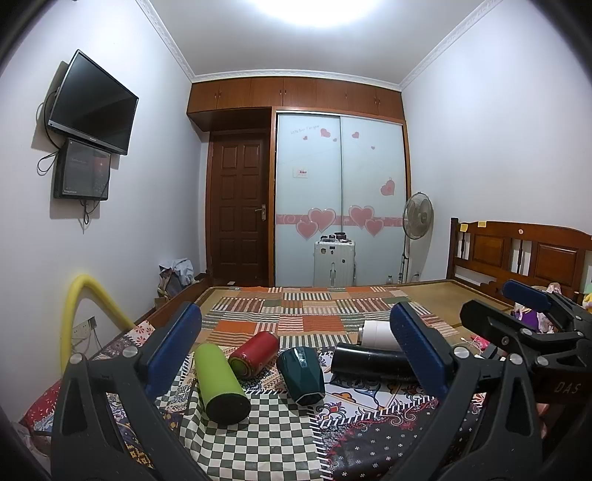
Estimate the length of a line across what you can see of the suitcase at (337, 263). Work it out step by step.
Physical size ≈ 35.4 cm
Edges: (314, 263), (354, 264)
Size in the image = √((354 - 314)² + (264 - 263)²) = 40 px
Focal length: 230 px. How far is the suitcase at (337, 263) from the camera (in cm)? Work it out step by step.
Depth = focal length · physical size / size in the image = 230 · 35.4 / 40 = 203.6 cm
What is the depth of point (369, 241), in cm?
235.4
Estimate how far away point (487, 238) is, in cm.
117.0
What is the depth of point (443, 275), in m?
1.73
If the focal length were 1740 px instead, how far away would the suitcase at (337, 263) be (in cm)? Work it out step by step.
Depth = focal length · physical size / size in the image = 1740 · 35.4 / 40 = 1539.9 cm
